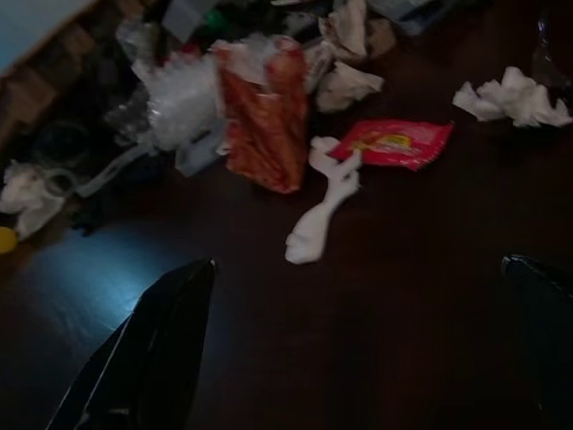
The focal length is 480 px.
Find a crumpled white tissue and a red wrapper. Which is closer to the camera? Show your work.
Crumpled white tissue: pixel (515, 100), depth ≈ 23.3 cm
Red wrapper: pixel (395, 141), depth ≈ 28.5 cm
Comparison: 23.3 < 28.5
Closer: crumpled white tissue
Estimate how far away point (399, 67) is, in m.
0.36
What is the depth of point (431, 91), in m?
0.31
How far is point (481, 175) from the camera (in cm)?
23.4
